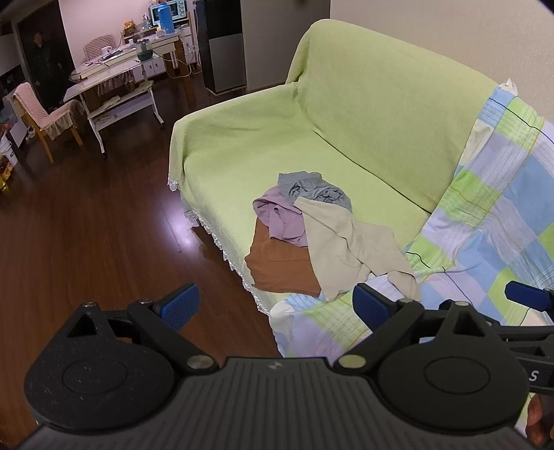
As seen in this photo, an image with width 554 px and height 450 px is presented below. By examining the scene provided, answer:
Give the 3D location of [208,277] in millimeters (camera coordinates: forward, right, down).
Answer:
(1088, -300, 231)

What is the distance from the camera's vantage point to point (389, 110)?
0.69 metres

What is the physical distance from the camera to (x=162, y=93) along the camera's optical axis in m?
2.43

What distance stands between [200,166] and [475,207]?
35.87 inches

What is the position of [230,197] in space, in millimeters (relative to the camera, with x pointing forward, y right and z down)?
(795, -145, -87)

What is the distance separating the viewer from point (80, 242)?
1203 millimetres

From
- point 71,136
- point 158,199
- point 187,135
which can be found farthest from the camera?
point 71,136

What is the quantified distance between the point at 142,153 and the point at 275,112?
1229 millimetres

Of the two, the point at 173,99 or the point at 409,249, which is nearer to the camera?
the point at 409,249

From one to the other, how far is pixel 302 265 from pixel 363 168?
47.6 centimetres

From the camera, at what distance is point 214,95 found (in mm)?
2154

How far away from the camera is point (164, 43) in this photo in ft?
5.47

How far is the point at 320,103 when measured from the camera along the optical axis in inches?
36.63

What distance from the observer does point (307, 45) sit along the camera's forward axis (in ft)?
2.75

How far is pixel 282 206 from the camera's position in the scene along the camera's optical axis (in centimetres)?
69.0

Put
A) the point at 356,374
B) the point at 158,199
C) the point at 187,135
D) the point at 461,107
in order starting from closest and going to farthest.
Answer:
1. the point at 356,374
2. the point at 461,107
3. the point at 187,135
4. the point at 158,199

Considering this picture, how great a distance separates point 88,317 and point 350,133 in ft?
3.08

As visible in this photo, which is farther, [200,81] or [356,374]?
[200,81]

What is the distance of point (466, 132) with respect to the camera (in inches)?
19.89

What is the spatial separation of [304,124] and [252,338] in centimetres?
90.4

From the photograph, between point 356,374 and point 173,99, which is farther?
point 173,99

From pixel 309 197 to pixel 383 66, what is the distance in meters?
0.49

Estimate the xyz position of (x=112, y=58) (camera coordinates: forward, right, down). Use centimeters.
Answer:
(145.2, -136.1, -137.2)
